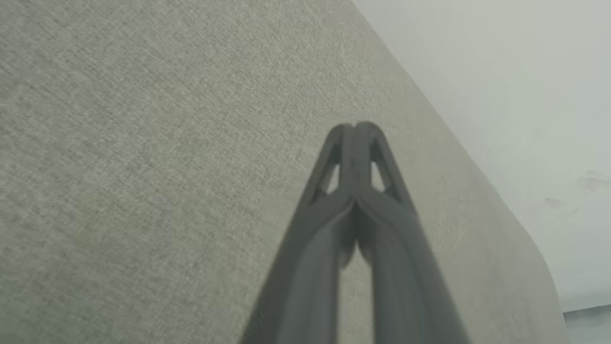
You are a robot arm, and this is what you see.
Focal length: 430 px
- Judging by depth only, is the surface at (94, 242) nearer to the viewer than the surface at (595, 266)? Yes or no?
= yes
- Check if the surface at (424, 50) is closer to camera than the surface at (198, 153). Yes or no?
= no
- How far away does the surface at (260, 193) sit from the point where this was shot? Give it in inches. Digits only.
= 9.2
- distance camera the surface at (108, 209)
Give it in inches. Digits only.
= 7.0
- Let me know the depth of the surface at (196, 123). Give it in inches. Digits only.
= 8.6
